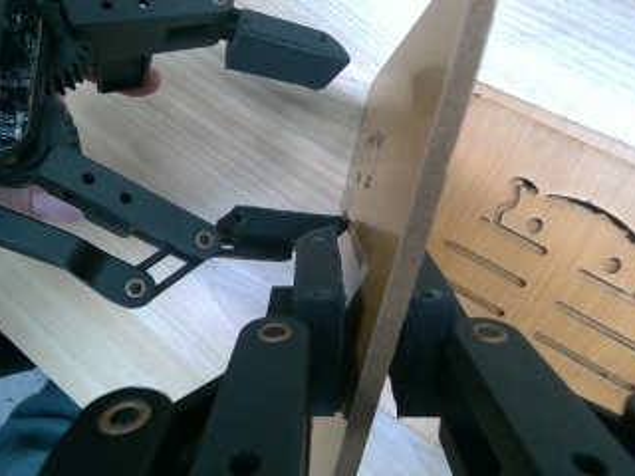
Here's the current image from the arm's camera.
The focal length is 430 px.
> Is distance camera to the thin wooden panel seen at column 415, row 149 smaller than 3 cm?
No.
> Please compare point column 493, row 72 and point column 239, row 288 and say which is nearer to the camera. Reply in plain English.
That would be point column 493, row 72.
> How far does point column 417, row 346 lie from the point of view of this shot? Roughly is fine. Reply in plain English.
8 cm, roughly.
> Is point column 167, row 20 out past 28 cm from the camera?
No.
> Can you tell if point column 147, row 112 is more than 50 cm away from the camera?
No.
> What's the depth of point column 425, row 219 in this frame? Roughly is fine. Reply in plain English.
About 6 cm from the camera.
